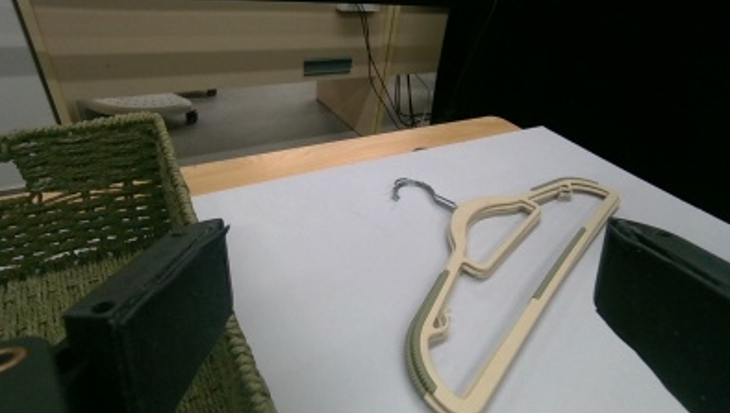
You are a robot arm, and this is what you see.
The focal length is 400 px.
(1) What depth does the camera see the point at <436, 191> at (cm)?
Solution: 49.4
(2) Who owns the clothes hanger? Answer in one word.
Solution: Unknown
(3) Which one is more in the foreground, the point at <86, 219> or the point at <30, 28>?
Solution: point at <86, 219>
(4) From where the camera is, is the point at <412, 97> the more distant one compared to the point at <491, 162>? (yes/no)
Solution: yes
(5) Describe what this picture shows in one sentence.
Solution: A cream clothes hanger with a metal hook lies on a white surface beside a green woven basket, with two dark gripper fingers in the foreground.
(6) Of the point at <569, 226> and the wicker basket near <69, 184>, which sits deeper in the scene?
Solution: point at <569, 226>
